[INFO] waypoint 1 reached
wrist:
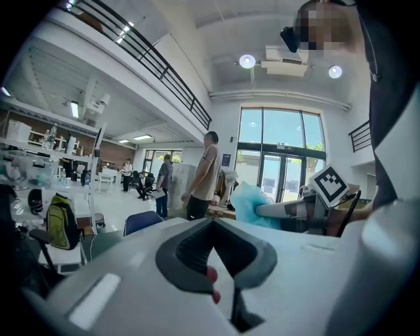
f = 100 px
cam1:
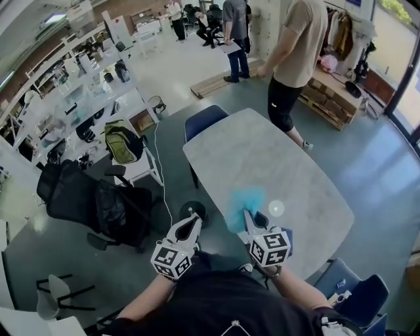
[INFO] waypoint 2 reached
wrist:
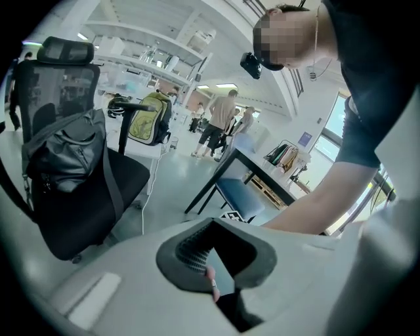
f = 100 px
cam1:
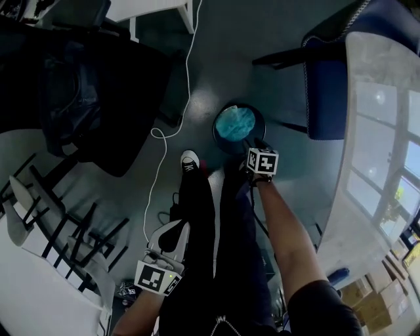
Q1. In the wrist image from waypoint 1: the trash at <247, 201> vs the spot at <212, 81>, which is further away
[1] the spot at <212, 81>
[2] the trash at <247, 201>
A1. 1

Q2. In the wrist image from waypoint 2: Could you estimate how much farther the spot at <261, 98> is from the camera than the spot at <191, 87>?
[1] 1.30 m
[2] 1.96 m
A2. 2

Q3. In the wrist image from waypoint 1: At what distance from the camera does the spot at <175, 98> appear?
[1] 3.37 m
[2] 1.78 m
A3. 2

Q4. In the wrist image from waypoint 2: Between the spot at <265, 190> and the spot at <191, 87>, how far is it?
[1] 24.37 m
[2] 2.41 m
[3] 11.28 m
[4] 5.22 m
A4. 2

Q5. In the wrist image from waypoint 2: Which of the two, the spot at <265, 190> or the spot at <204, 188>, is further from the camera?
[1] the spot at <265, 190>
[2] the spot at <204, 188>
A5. 1

